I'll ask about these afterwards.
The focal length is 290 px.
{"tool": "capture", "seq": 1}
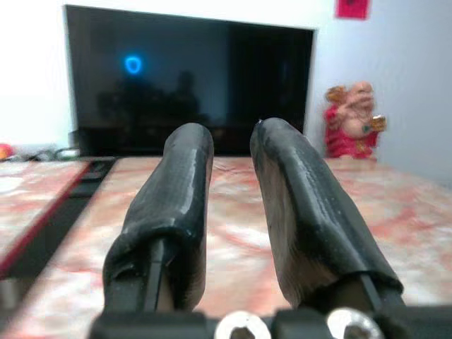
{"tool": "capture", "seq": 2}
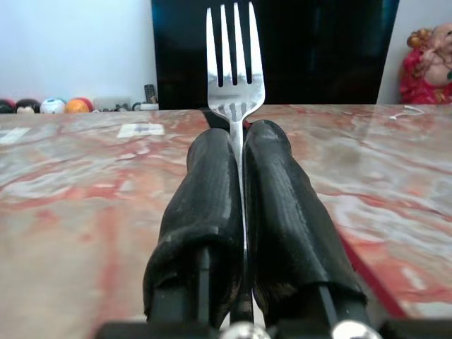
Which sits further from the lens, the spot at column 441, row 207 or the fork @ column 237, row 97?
the spot at column 441, row 207

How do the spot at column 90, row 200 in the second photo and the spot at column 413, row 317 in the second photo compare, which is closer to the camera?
the spot at column 413, row 317 in the second photo

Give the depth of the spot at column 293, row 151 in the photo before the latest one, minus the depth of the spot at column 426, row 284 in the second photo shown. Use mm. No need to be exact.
-171 mm

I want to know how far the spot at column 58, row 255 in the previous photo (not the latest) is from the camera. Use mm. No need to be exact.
roughly 387 mm

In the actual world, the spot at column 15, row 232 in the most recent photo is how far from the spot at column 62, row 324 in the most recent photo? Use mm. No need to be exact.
roughly 154 mm

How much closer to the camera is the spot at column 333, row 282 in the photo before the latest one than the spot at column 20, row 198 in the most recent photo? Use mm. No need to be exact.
307 mm

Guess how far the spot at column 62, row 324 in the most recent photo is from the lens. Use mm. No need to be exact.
roughly 211 mm

